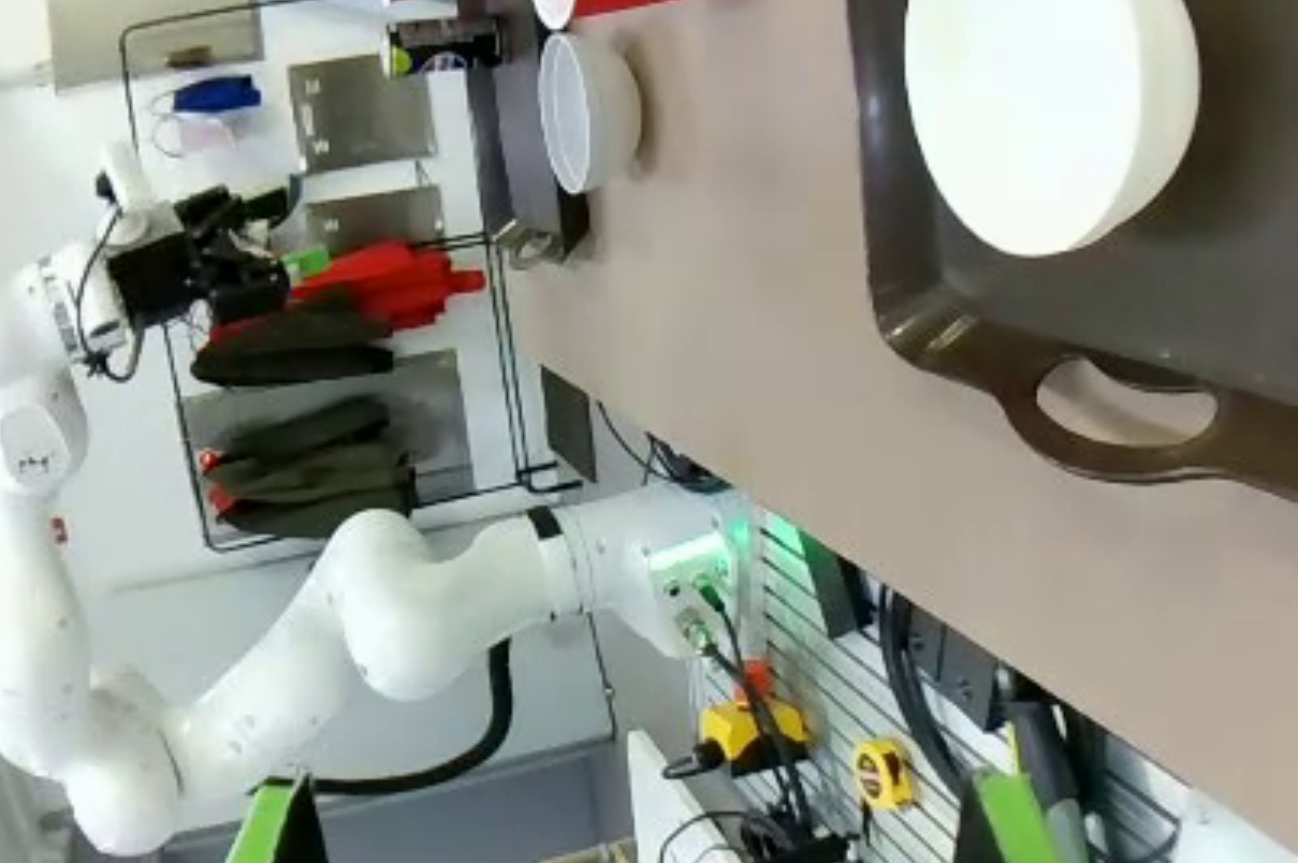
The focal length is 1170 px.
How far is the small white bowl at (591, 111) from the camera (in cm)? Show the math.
Physical size ~ 10.1 cm
Opposite edges: (589, 40), (589, 188)
Size in the image = 188 - 40 = 148 px
Depth = focal length * physical size / size in the image = 1170 * 10.1 / 148 = 79.8 cm
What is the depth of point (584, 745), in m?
5.437
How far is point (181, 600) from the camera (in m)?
4.469
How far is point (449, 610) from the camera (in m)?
1.086
